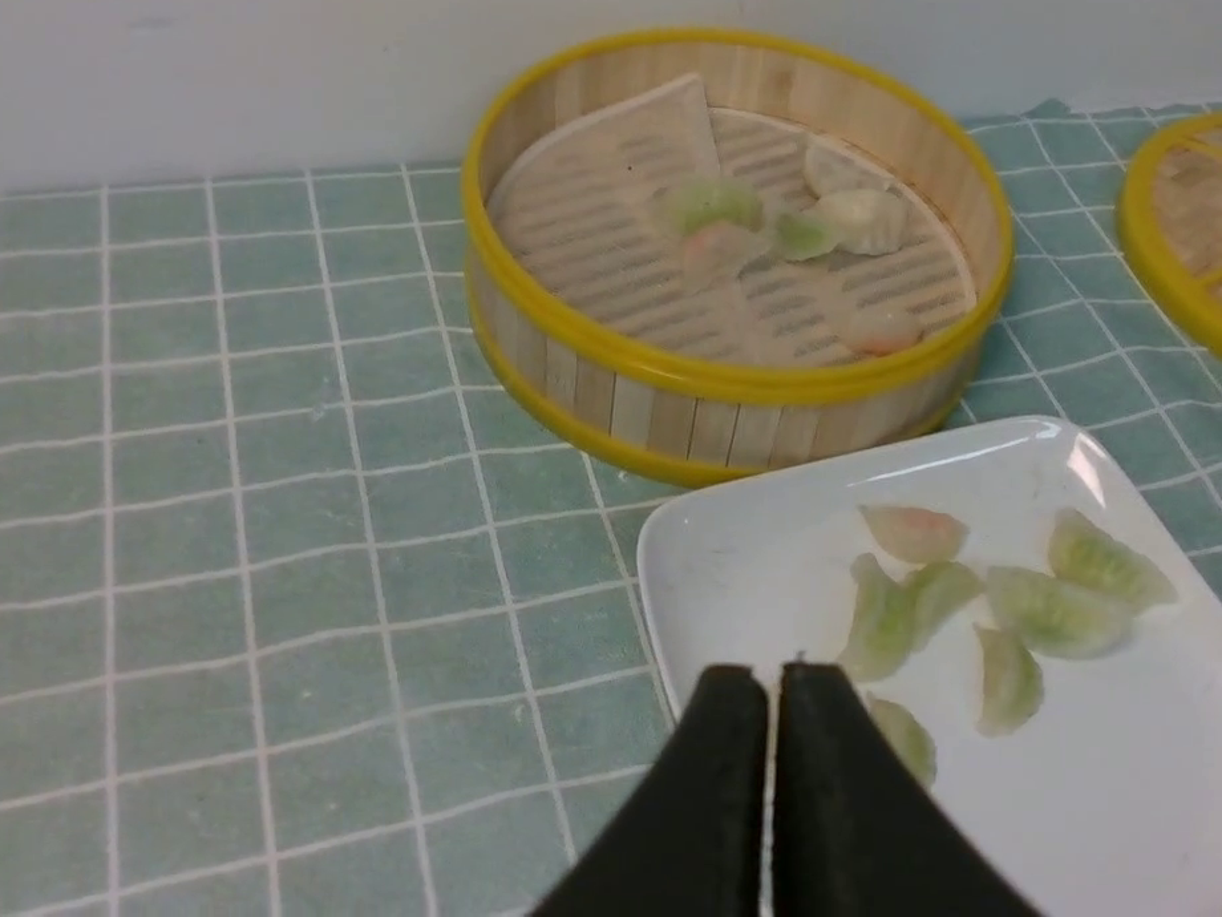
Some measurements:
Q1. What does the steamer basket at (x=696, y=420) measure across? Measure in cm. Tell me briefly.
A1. It's about 25.3 cm across.

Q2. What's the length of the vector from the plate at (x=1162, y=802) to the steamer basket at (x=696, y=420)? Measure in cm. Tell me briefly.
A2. Somewhere around 23.6 cm.

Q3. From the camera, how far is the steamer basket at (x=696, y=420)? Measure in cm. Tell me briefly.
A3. 50.0 cm from the camera.

